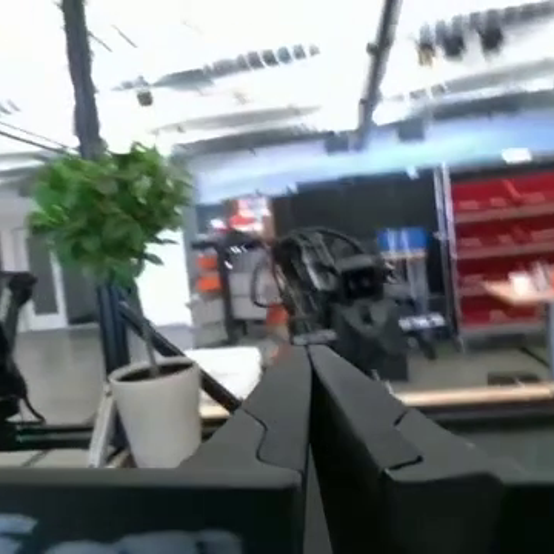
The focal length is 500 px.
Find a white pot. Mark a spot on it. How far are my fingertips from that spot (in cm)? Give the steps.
Where the fingertips would meet: pixel (303, 364), depth ≈ 10.9 cm
White pot: pixel (156, 400), depth ≈ 66.5 cm
Forward = object depth - fingertip depth = 66.5 - 10.9 = 55.6 cm
Right of the fingertips ≈ -14.4 cm
Down from the fingertips ≈ 14.3 cm
Straight-line distance = √(forward² + right² + down²) = √(55.6² + (-14.4)² + 14.3²) = 59.2 cm
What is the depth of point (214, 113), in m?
4.812
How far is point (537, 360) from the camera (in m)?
3.839
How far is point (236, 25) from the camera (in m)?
3.588
